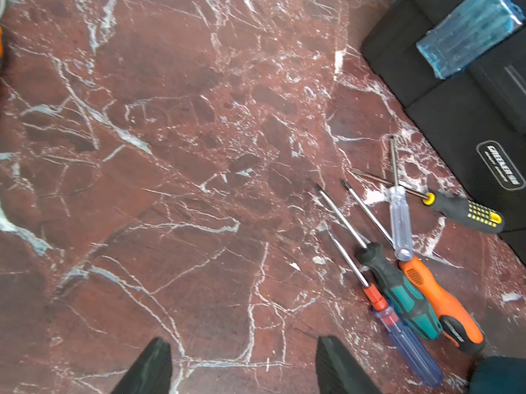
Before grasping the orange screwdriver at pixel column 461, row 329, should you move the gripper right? yep
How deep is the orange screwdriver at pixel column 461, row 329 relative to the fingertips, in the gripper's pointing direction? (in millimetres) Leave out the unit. 122
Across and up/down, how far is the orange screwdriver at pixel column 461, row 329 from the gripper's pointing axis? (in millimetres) 208 right; 150 down
